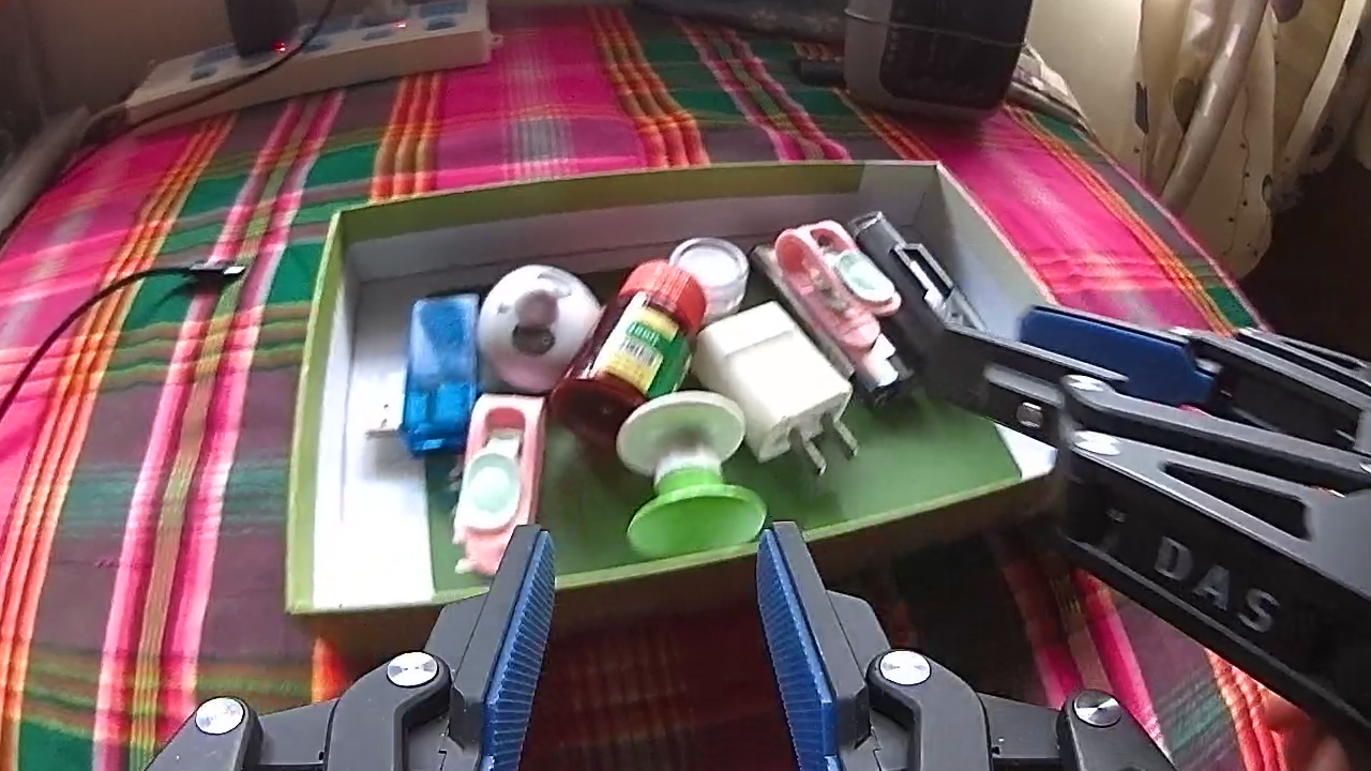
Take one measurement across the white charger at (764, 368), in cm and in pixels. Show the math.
True size ≈ 4.7 cm
Opposite edges: (727, 317), (816, 440)
Size in the image = √((816 − 727)² + (440 − 317)²) = 152 px
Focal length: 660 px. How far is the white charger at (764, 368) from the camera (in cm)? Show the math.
Distance from the camera = focal length × true size / size in the image = 660 × 4.7 / 152 = 20.4 cm
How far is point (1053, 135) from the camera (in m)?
0.40
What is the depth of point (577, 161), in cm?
30.1
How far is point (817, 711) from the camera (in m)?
0.07
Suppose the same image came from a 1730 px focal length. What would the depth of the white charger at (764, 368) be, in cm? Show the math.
Distance from the camera = focal length × true size / size in the image = 1730 × 4.7 / 152 = 53.5 cm
